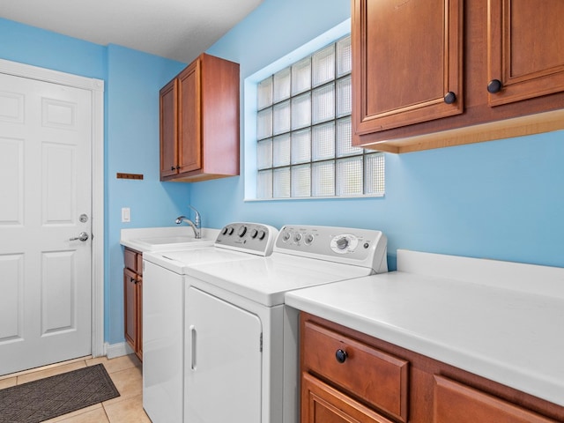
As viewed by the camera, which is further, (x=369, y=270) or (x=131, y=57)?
(x=131, y=57)

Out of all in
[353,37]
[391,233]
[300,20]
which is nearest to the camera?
[353,37]

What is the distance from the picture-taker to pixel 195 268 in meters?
1.39

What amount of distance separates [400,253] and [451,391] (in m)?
0.75

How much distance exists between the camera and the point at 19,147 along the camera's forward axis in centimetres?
241

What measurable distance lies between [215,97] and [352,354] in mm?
1910

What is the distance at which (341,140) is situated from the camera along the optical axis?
1.77 metres

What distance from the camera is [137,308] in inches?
93.2

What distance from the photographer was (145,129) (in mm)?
2867

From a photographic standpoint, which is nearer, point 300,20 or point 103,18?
point 300,20

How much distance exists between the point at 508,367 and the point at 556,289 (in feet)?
1.87

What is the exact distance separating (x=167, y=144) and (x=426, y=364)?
2582mm

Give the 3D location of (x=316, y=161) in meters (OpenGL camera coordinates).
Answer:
(0.20, 0.29, -1.92)

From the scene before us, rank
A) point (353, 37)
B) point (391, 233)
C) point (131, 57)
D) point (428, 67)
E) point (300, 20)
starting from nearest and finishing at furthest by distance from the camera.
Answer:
1. point (428, 67)
2. point (353, 37)
3. point (391, 233)
4. point (300, 20)
5. point (131, 57)

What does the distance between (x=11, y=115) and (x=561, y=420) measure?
10.5 feet

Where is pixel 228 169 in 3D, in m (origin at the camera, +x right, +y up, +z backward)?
(-0.37, 0.29, -2.31)

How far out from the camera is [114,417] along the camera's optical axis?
1.88 m

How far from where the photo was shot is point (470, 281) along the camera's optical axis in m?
1.13

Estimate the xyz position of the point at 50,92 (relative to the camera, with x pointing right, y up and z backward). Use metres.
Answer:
(-1.76, 0.91, -2.52)

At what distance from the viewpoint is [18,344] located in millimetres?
2402

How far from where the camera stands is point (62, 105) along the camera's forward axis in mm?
2568

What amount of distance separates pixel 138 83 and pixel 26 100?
2.67ft

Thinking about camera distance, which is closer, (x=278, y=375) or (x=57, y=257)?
(x=278, y=375)
